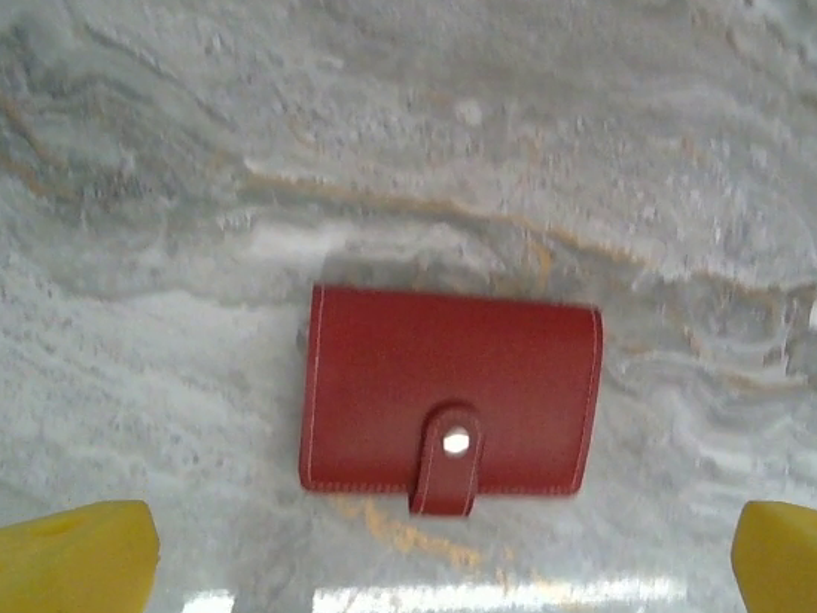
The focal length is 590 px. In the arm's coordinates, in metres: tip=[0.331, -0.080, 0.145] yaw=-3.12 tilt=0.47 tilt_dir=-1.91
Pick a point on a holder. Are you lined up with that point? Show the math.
Holder: pixel (451, 405)
Going straight down, the gripper lands at: (388, 414)
Offset right in the picture ≈ 0.022 m
Offset up in the picture ≈ 0.003 m
Picture right, in the arm's axes = (cos(yaw), sin(yaw)) = (cos(-3.12), sin(-3.12)) = (-1.000, -0.022)
Picture up, in the arm's axes = (-sin(yaw), cos(yaw)) = (0.022, -1.000)
Move = offset right × picture right + offset up × picture up = 0.022 × (-1.000, -0.022) + 0.003 × (0.022, -1.000) = (-0.022, -0.003) m
Goal = tip + move = (0.331, -0.080) + (-0.022, -0.003) = (0.309, -0.083) m
Distance to move = √((-0.022)² + (-0.003)²) = 0.022 m
Lined up (within 0.02 m)? 0.022 ≥ 0.02, so no
